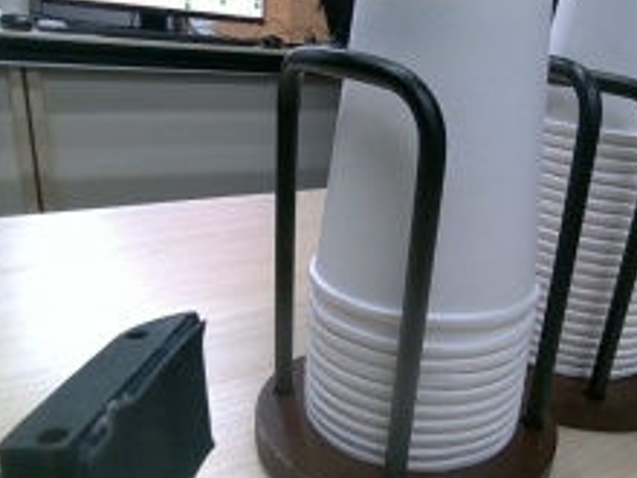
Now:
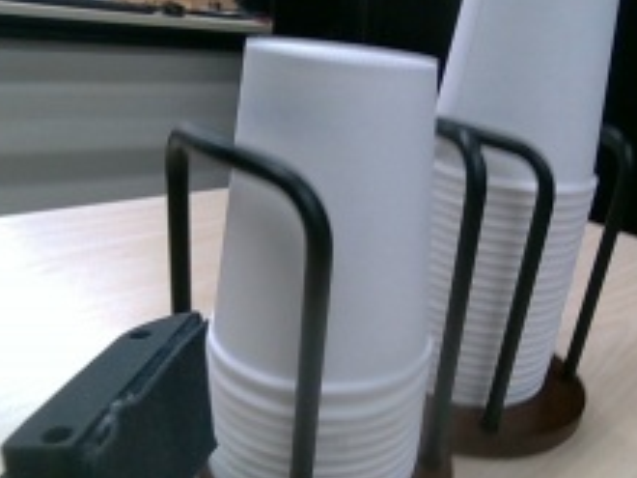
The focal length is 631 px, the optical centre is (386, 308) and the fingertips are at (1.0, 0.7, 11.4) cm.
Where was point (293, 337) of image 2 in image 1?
[401, 259]
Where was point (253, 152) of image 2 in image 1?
[368, 54]
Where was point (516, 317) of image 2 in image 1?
[626, 278]
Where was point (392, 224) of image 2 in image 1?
[505, 146]
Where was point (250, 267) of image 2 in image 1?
[358, 192]
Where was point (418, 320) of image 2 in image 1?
[528, 254]
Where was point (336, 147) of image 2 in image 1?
[450, 57]
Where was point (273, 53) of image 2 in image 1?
out of view
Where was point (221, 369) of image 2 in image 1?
[324, 303]
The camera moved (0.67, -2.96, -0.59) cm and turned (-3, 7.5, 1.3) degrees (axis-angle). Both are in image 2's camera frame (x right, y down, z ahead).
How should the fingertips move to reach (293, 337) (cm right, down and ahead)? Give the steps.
In image 1: (401, 259)
Lens distortion: small
Without the rotation = (401, 259) rotated by (3, -7.5, -1.3) degrees = (316, 226)
Parallax in y = 226 - 337 = -111 px
Pixels from centre = 226 - 308 = -82 px
Depth = (focal length * move down - pixels from centre * move ahead) / parallax = (631 * (-2.96) - (-82) * (-0.59)) / (-111) = (-1867.76 - 48.38) / (-111) = -1916.14 / (-111) = 17.3 cm
Right of the camera = (x - centre x) * depth / focal length = (293 - 386) * 17.3 / 631 = -2.5 cm
Down from the camera = (y - centre y) * depth / focal length = (337 - 308) * 17.3 / 631 = 0.8 cm
Offset = (right, down, depth) - fingertips = (-2.5, 0.8, 17.3) - (1.0, 0.7, 11.4) = (-3.5, 0.1, 5.9) cm
Between the fingers? no
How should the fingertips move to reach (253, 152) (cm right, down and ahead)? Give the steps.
In image 1: (368, 54)
Lens distortion: small
Without the rotation = (368, 54) rotated by (3, -7.5, -1.3) degrees = (277, 12)
Parallax in y = 12 - 152 = -140 px
Pixels from centre = 12 - 308 = -296 px
Depth = (focal length * move down - pixels from centre * move ahead) / parallax = (631 * (-2.96) - (-296) * (-0.59)) / (-140) = (-1867.76 - 174.64) / (-140) = -2042.4 / (-140) = 14.6 cm
Right of the camera = (x - centre x) * depth / focal length = (253 - 386) * 14.6 / 631 = -3.1 cm
Down from the camera = (y - centre y) * depth / focal length = (152 - 308) * 14.6 / 631 = -3.6 cm
Offset = (right, down, depth) - fingertips = (-3.1, -3.6, 14.6) - (1.0, 0.7, 11.4) = (-4.1, -4.3, 3.2) cm
Between the fingers? no
